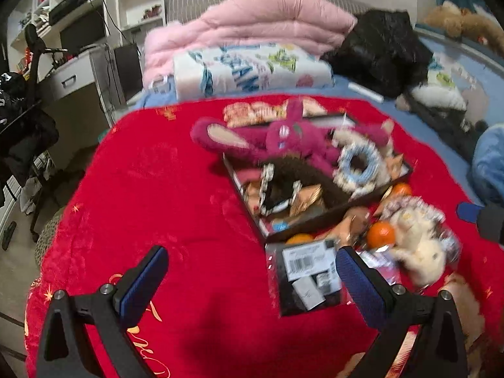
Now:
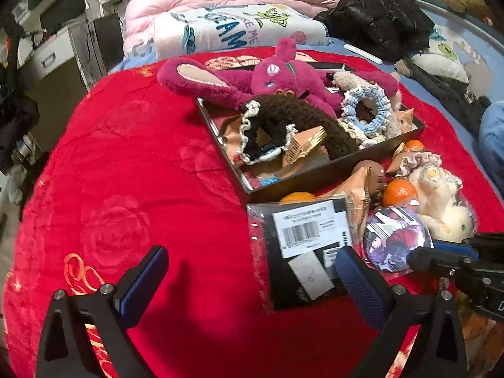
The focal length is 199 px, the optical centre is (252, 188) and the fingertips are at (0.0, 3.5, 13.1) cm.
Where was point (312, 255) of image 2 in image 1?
[308, 279]
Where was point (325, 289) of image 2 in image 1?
[317, 302]
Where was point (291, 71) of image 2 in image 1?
[298, 133]
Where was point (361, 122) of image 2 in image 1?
[354, 172]
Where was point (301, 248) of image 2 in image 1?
[301, 273]
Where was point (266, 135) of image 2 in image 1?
[278, 189]
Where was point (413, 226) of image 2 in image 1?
[386, 266]
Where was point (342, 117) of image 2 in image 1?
[338, 172]
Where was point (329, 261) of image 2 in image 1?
[321, 283]
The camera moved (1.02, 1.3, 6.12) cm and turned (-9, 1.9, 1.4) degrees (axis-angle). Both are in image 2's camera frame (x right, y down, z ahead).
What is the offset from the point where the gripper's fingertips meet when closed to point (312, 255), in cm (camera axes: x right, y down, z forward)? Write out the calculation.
Same point in image 1: (308, 279)
Lens distortion: too large to triangulate
Depth ~ 12.2 cm
Right of the camera ~ 4.0 cm
Down from the camera ~ 4.5 cm
Offset = (right, down, depth) - fingertips = (4.0, 4.5, 12.2) - (0.0, 3.5, 13.1) = (4.0, 1.0, -0.9) cm
Between the fingers? maybe
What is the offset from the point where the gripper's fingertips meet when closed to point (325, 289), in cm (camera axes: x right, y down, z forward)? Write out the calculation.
Same point in image 1: (317, 302)
Lens distortion: too large to triangulate
Depth ~ 11.7 cm
Right of the camera ~ 5.0 cm
Down from the camera ~ 6.9 cm
Offset = (right, down, depth) - fingertips = (5.0, 6.9, 11.7) - (0.0, 3.5, 13.1) = (5.0, 3.4, -1.4) cm
Between the fingers? no
